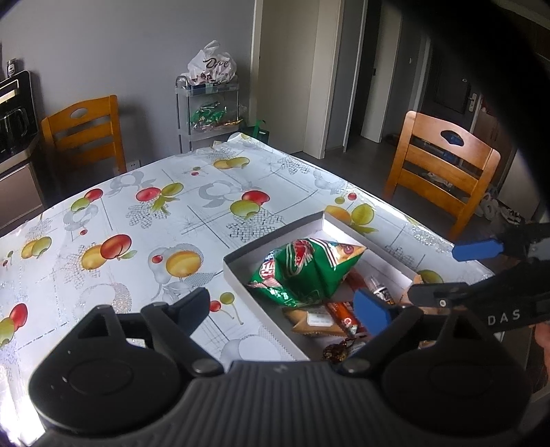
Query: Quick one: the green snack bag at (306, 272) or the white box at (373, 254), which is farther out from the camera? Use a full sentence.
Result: Out of the white box at (373, 254) and the green snack bag at (306, 272), the one further from the camera is the white box.
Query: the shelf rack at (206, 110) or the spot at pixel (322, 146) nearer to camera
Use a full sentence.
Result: Weighing the shelf rack at (206, 110) against the spot at pixel (322, 146) for camera distance, the nearer is the shelf rack at (206, 110).
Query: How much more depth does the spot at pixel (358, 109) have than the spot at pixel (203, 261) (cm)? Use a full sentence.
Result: How much farther the spot at pixel (358, 109) is than the spot at pixel (203, 261) from the camera: 252 centimetres.
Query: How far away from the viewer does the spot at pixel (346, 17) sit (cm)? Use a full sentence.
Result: From where the picture was taken, the spot at pixel (346, 17) is about 166 centimetres away.
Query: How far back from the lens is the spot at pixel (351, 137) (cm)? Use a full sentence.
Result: From the viewpoint of this photo, the spot at pixel (351, 137) is 315 centimetres away.
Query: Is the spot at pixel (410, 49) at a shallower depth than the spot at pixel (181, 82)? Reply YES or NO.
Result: NO
